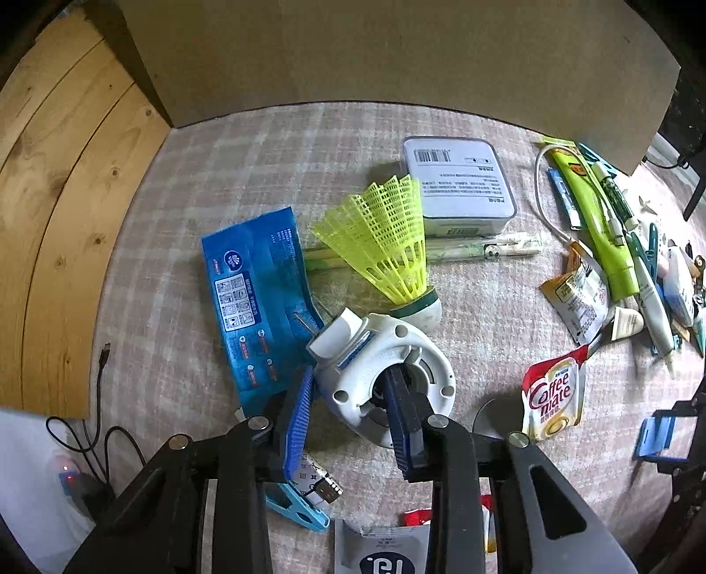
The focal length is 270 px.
Query: nearer the camera? the spot at 479,90 or the spot at 402,362
Result: the spot at 402,362
Query: For the log: distance between the spot at 402,362 and the spot at 150,191? Measure in cm.
Result: ~29.5 cm
Query: Which of the spot at 304,406 and the spot at 333,219 is the camera farther from?
Result: the spot at 333,219
Query: Does the spot at 150,191 or the spot at 477,92 sit farther from the camera?
Result: the spot at 150,191
